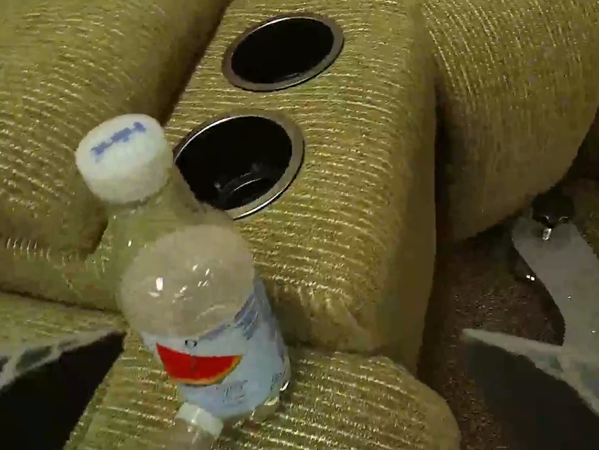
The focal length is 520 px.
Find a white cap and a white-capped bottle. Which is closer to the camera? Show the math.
White cap: pixel (123, 160), depth ≈ 18.6 cm
White-capped bottle: pixel (181, 275), depth ≈ 22.0 cm
Compare the depths: 18.6 < 22.0
Closer: white cap
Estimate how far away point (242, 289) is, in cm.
23.9
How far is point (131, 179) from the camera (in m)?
0.189
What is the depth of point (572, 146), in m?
0.695
